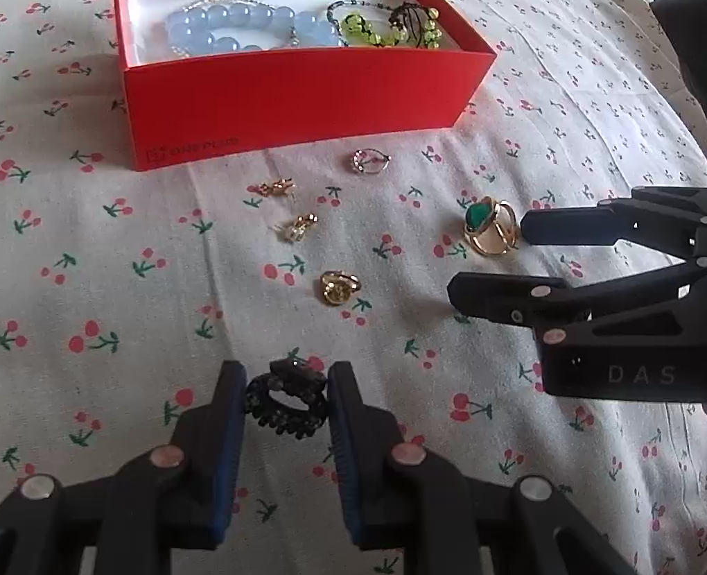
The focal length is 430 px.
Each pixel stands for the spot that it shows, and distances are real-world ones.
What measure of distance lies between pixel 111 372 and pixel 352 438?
0.090m

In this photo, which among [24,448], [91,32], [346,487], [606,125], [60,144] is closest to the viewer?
[346,487]

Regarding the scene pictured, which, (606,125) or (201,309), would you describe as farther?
(606,125)

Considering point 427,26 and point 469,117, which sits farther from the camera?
point 469,117

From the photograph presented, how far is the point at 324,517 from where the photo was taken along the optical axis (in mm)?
124

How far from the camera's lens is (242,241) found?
6.41 inches

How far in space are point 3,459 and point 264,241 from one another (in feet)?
0.429

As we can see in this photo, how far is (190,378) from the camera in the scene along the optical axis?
0.134 metres

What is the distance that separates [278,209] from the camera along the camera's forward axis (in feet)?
0.576

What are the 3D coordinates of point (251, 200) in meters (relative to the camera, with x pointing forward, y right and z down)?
(0.173, -0.042, -0.037)

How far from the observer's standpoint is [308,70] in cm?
15.3

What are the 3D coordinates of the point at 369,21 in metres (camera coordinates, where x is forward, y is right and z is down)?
(0.203, 0.014, -0.146)

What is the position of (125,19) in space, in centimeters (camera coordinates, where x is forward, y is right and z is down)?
(13.8, -9.5, -11.7)

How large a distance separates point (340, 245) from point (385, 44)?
0.365 feet

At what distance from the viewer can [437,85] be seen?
194 mm

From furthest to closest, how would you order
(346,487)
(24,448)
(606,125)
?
(606,125)
(24,448)
(346,487)

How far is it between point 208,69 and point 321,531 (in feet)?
0.534

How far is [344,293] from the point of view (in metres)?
0.170

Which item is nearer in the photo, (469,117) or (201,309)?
(201,309)

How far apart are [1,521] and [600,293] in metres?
0.164

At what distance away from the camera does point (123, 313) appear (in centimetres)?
13.5

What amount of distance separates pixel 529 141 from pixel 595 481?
19.6cm

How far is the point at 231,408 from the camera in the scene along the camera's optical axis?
0.094 meters
